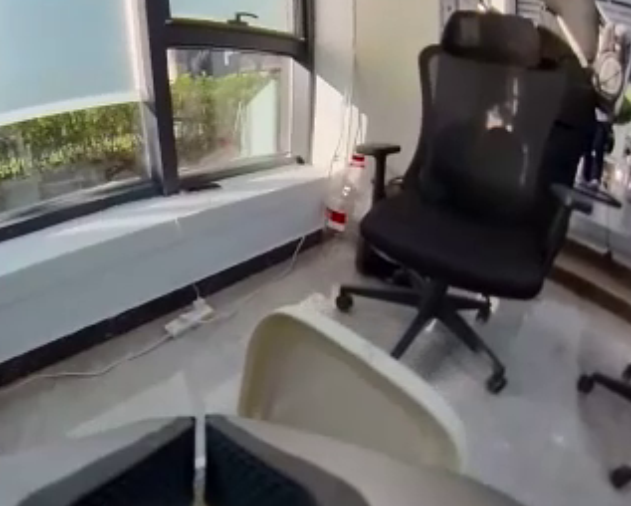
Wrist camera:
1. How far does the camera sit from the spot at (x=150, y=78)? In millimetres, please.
893
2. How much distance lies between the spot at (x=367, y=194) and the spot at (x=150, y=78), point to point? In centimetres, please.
104.0
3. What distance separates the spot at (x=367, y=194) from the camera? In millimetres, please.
1446
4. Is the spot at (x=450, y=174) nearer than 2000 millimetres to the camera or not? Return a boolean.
True
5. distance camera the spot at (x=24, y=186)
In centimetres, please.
71.5
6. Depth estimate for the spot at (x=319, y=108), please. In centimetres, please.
160.5
